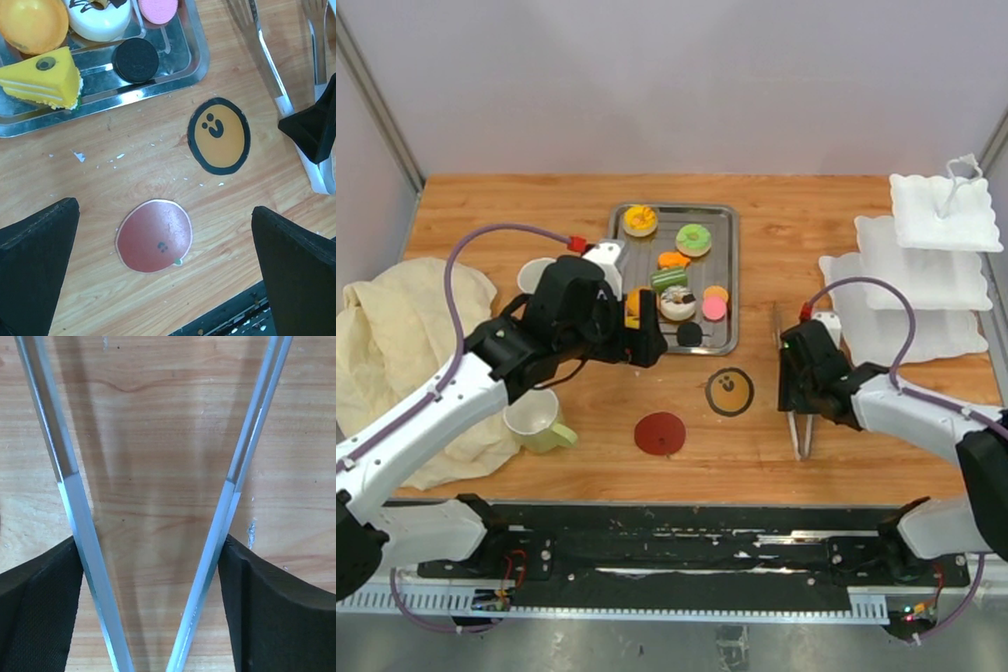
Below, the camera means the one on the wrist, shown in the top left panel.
forward gap from the jaw tips along the approach axis to the tray near (x=143, y=86):
19.8 cm
required lateral move for the tray near (x=143, y=86):
left
